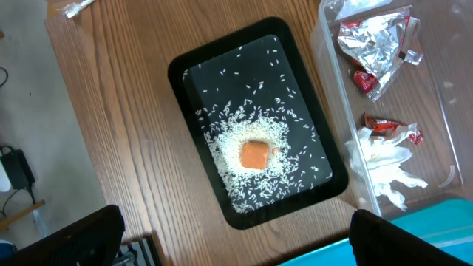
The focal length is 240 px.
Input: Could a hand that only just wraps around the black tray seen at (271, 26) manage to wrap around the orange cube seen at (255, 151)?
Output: Yes
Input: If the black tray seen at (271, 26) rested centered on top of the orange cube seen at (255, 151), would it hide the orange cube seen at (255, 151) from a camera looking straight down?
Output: Yes
